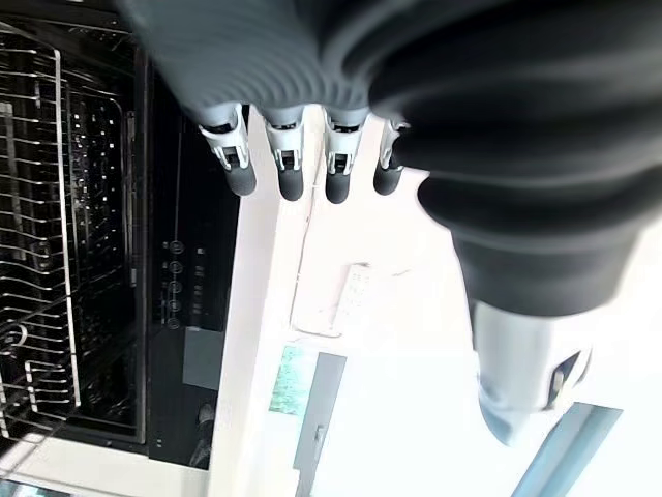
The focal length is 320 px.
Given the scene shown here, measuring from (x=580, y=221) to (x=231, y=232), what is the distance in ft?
1.065

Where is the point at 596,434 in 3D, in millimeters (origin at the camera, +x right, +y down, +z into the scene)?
(1064, 685, 1302)

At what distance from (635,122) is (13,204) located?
50.4cm

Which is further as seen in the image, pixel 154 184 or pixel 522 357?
pixel 154 184

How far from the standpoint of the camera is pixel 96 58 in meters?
0.315

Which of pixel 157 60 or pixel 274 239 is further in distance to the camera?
pixel 274 239

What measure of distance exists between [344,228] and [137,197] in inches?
22.40

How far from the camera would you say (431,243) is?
2.814 feet

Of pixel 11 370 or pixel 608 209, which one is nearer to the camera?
pixel 608 209

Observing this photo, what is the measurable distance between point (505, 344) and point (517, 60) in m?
0.060

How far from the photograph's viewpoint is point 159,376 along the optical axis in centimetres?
40.5

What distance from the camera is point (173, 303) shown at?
1.215 feet

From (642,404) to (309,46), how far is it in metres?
1.460

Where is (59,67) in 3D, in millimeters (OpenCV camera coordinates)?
(-270, -194, 308)

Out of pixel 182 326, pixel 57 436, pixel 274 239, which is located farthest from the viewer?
pixel 57 436

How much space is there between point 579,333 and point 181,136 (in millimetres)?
345

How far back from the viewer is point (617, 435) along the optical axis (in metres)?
1.283

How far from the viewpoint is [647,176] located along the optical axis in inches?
1.88

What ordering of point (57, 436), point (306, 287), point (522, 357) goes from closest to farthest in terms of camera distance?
point (522, 357)
point (57, 436)
point (306, 287)

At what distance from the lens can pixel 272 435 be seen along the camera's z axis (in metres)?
0.805

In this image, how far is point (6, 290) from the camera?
37.5 centimetres

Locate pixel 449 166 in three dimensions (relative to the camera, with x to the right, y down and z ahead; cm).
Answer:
(2.0, -1.8, 5.8)

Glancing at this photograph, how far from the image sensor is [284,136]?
0.138 meters
